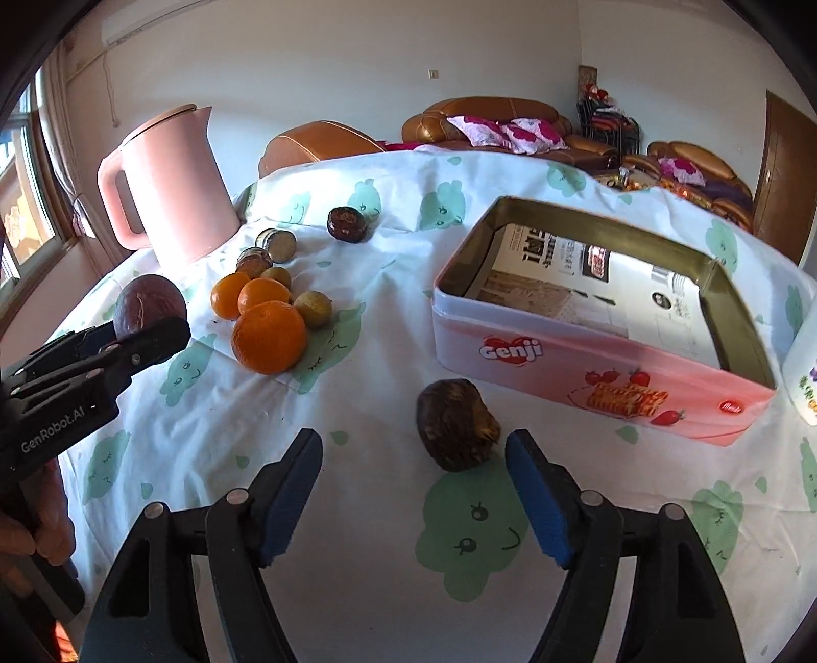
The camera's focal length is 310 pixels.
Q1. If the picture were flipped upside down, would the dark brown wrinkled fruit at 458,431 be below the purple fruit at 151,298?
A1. no

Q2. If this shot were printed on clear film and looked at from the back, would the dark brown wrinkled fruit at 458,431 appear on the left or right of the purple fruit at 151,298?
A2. left

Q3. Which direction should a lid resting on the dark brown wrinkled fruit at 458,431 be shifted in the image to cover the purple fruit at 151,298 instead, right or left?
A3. left

